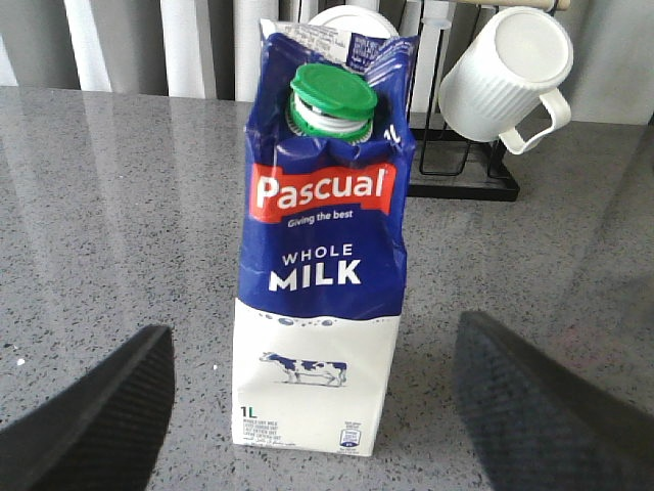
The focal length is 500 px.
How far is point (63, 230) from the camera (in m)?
0.40
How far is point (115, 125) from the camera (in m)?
0.56
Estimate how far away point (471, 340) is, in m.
0.10
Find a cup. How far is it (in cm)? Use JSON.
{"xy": [514, 65], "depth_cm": 39.3}
